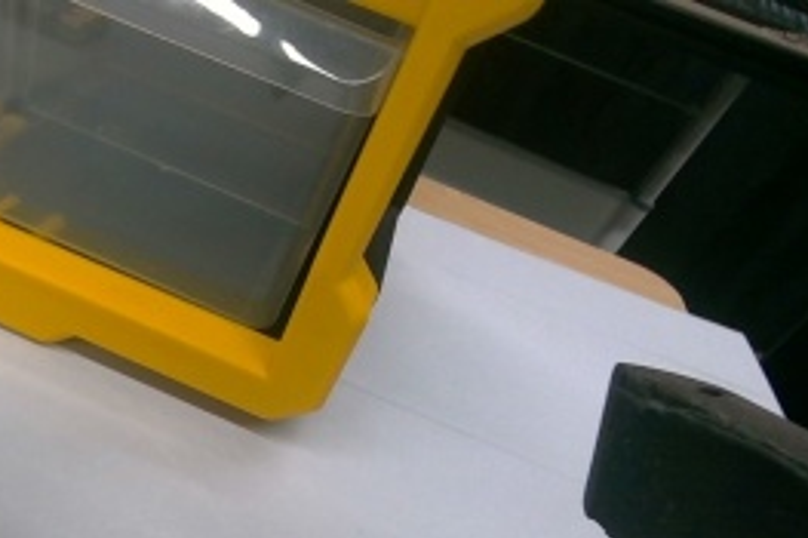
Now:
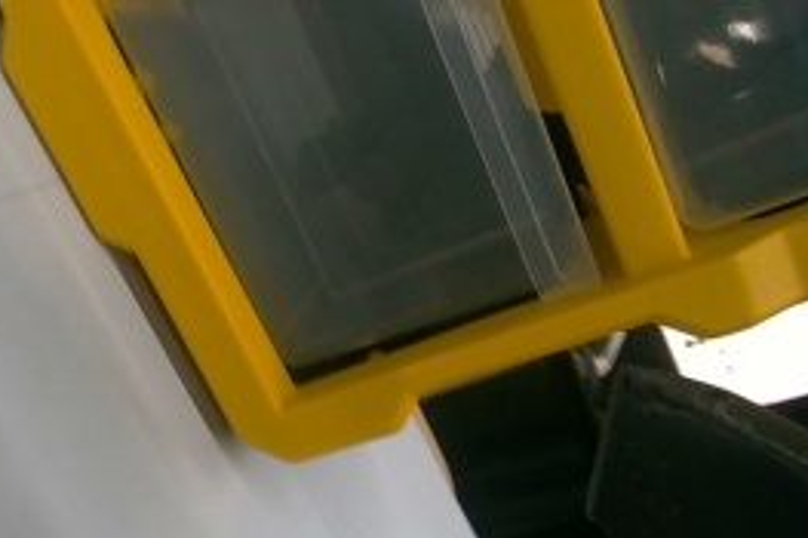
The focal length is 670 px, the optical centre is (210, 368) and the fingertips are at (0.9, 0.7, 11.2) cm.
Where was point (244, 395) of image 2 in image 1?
[234, 382]
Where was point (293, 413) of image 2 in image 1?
[280, 367]
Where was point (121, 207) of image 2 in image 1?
[38, 311]
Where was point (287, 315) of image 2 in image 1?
[248, 288]
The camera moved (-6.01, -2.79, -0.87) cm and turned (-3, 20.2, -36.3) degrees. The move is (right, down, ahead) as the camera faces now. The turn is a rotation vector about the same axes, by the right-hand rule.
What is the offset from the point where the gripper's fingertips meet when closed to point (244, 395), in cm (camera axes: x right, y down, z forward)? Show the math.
Same point in image 1: (234, 382)
Lens distortion: small
With the camera's turn undone = (234, 382) rotated by (3, -20.2, 36.3) degrees = (4, 285)
Disparity in x = 4 - 244 = -240 px
Pixels from centre = 4 - 210 = -206 px
Depth = (focal length * move right - pixels from centre * move ahead) / disparity = (670 * (-6.01) - (-206) * (-0.87)) / (-240) = (-4026.7 - 179.22) / (-240) = -4205.92 / (-240) = 17.5 cm
Right of the camera = (x - centre x) * depth / focal length = (244 - 210) * 17.5 / 670 = 0.9 cm
Down from the camera = (y - centre y) * depth / focal length = (395 - 368) * 17.5 / 670 = 0.7 cm
Offset = (right, down, depth) - fingertips = (0.9, 0.7, 17.5) - (0.9, 0.7, 11.2) = (0.0, 0.0, 6.3) cm
Between the fingers? no
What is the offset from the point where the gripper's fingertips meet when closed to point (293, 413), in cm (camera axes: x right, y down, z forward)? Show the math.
Same point in image 1: (280, 367)
Lens distortion: small
With the camera's turn undone = (280, 367) rotated by (3, -20.2, 36.3) degrees = (54, 302)
Disparity in x = 54 - 293 = -239 px
Pixels from centre = 54 - 210 = -156 px
Depth = (focal length * move right - pixels from centre * move ahead) / disparity = (670 * (-6.01) - (-156) * (-0.87)) / (-239) = (-4026.7 - 135.72) / (-239) = -4162.42 / (-239) = 17.4 cm
Right of the camera = (x - centre x) * depth / focal length = (293 - 210) * 17.4 / 670 = 2.2 cm
Down from the camera = (y - centre y) * depth / focal length = (413 - 368) * 17.4 / 670 = 1.2 cm
Offset = (right, down, depth) - fingertips = (2.2, 1.2, 17.4) - (0.9, 0.7, 11.2) = (1.3, 0.5, 6.2) cm
Between the fingers? no
